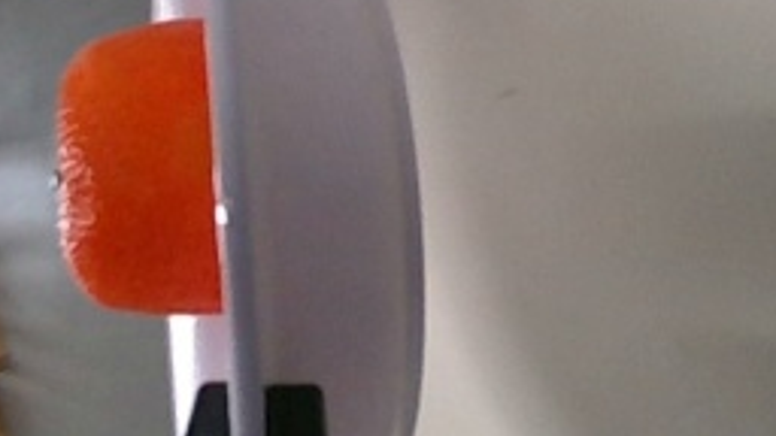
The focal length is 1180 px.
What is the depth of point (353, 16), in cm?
17.6
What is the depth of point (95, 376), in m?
0.70
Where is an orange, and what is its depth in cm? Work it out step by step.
Position in the image: (137, 143)
Edge pixels: (126, 32), (143, 310)
Size in pixels = sqrt((143 - 126)**2 + (310 - 32)**2) = 279 px
Actual size ~ 5.4 cm
Depth = focal length * actual size / size in pixels = 1180 * 5.4 / 279 = 22.8 cm
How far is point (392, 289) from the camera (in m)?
0.17
